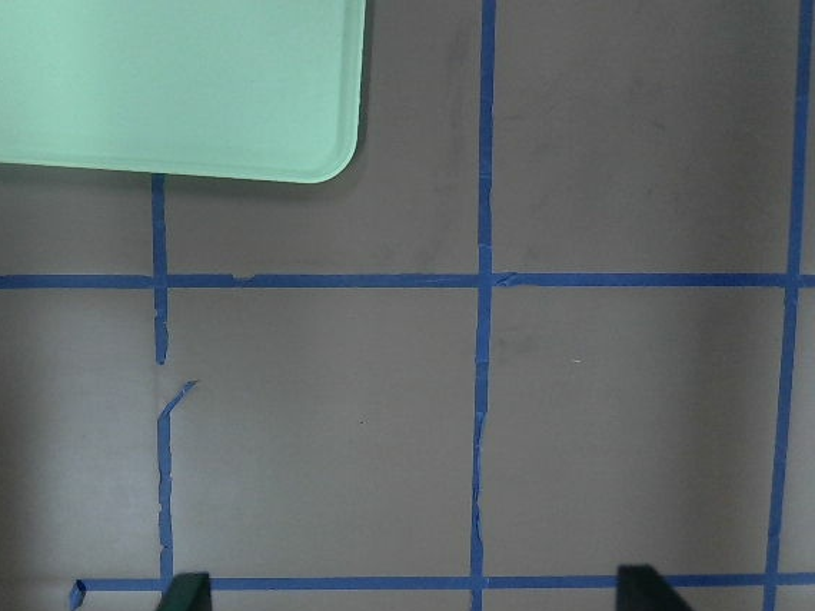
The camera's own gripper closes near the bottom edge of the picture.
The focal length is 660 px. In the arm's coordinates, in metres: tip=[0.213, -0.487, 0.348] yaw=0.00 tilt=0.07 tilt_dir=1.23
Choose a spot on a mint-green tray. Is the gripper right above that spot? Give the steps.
Mint-green tray: pixel (240, 89)
Where the gripper would land: (370, 406)
Offset right in the picture ≈ -0.086 m
Offset up in the picture ≈ 0.231 m
Picture right, in the arm's axes = (cos(yaw), sin(yaw)) = (cos(0.00), sin(0.00)) = (1.000, 0.000)
Picture up, in the arm's axes = (-sin(yaw), cos(yaw)) = (0.000, 1.000)
Move = offset right * picture right + offset up * picture up = -0.086 * (1.000, 0.000) + 0.231 * (0.000, 1.000) = (-0.086, 0.231) m
Target = tip + move = (0.213, -0.487) + (-0.086, 0.231) = (0.127, -0.256) m
Distance to move = sqrt((-0.086)^2 + 0.231^2) = 0.246 m
Lined up (within 0.02 m)? 0.246 >= 0.02, so no
